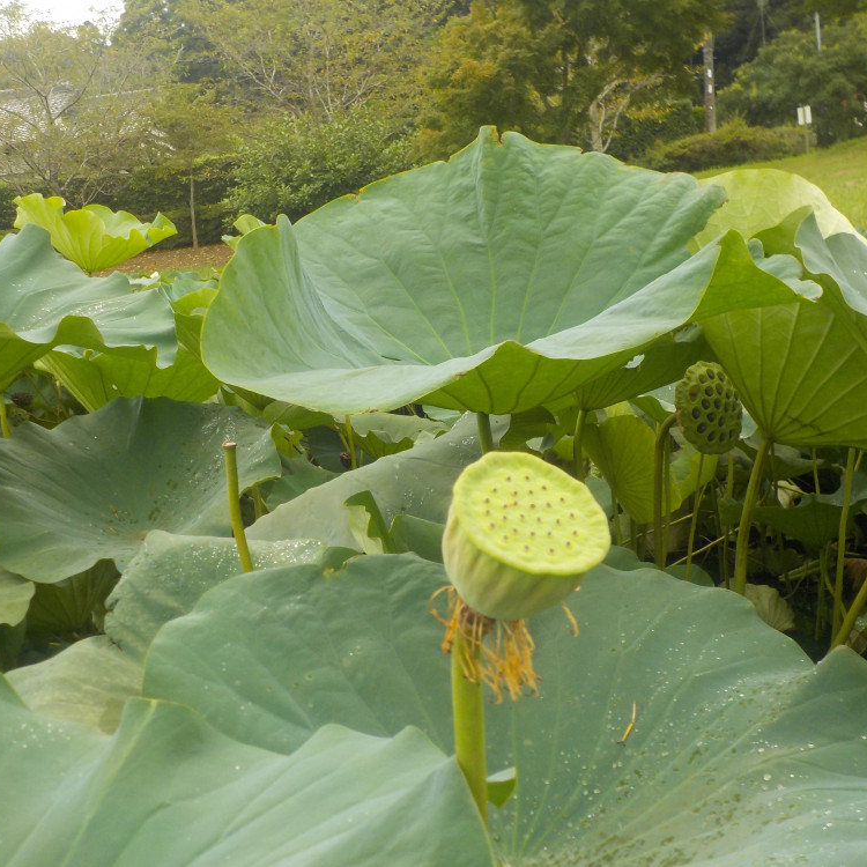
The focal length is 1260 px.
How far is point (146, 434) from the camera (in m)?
0.941
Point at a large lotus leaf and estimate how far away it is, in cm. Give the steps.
Pixel: (475, 281)
Opposite edges: (202, 332), (739, 239)
Apparent size = √((739 - 202)² + (332 - 239)²) = 545 px
Physical size ≈ 39.4 cm
Depth = focal length · physical size / apparent size = 1260 · 39.4 / 545 = 91.1 cm
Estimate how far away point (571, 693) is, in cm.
85.4
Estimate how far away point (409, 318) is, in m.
0.917
